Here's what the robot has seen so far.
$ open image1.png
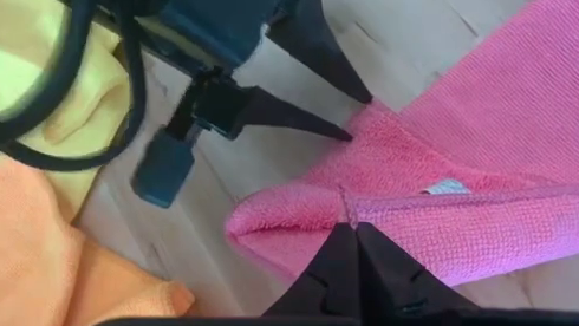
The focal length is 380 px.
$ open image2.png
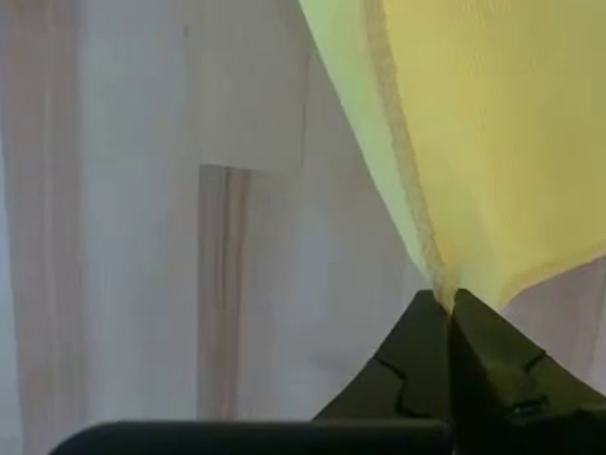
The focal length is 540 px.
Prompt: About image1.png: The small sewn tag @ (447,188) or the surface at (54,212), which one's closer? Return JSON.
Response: {"answer": "small sewn tag @ (447,188)"}

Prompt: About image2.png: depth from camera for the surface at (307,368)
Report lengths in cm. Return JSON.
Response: {"answer_cm": 23.3}

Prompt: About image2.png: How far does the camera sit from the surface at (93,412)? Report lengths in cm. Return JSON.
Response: {"answer_cm": 26.8}

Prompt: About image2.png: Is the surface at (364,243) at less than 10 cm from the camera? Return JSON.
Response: {"answer": false}

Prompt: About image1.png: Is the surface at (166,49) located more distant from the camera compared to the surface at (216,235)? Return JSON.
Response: {"answer": false}

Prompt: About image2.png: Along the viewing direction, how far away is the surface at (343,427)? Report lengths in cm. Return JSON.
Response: {"answer_cm": 3.5}

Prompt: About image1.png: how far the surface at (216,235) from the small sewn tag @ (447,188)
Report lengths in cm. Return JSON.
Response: {"answer_cm": 14.8}

